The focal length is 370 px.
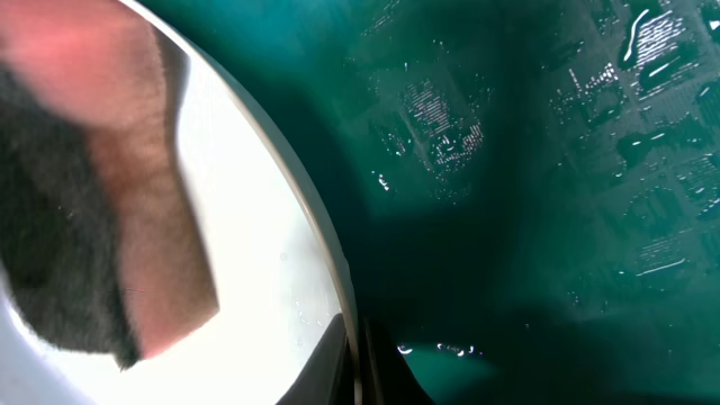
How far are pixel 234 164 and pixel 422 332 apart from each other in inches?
2.62

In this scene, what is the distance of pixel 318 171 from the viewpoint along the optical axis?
92mm

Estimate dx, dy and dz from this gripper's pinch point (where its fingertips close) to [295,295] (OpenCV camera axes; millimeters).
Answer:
(-17, -8, 9)

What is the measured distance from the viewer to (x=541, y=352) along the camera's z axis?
8.5 centimetres

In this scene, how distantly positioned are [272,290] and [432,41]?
7.8 centimetres

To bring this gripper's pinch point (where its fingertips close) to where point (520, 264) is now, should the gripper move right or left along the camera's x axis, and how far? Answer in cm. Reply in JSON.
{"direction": "right", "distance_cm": 3.7}

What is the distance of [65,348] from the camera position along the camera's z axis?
147 mm

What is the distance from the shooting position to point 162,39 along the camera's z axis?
0.315 feet

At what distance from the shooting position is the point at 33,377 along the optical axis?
0.151 m

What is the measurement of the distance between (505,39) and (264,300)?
0.091 metres

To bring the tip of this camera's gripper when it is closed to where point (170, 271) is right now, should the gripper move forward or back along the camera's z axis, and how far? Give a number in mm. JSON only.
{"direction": "forward", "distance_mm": 23}

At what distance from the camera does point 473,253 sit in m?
0.084

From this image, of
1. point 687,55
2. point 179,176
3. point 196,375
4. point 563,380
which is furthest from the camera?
point 196,375

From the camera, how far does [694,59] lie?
0.062 meters

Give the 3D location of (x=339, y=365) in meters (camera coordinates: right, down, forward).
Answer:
(-0.003, 0.030, 0.067)

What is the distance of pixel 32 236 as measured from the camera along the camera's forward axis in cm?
13.3

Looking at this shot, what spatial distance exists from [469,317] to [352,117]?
0.056 metres

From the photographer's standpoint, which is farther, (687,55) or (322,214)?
(322,214)

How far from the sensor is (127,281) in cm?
12.5

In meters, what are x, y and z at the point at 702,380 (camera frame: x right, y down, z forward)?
(0.072, 0.037, 0.075)

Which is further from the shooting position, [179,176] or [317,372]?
[179,176]

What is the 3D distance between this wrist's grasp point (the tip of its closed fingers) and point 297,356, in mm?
25

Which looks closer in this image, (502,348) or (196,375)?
(502,348)

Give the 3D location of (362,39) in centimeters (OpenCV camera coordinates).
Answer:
(0.1, -3.5, 7.9)

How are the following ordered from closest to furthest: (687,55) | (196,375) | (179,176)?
(687,55)
(179,176)
(196,375)

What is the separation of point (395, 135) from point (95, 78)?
0.090 meters

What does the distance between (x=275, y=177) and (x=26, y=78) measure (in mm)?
88
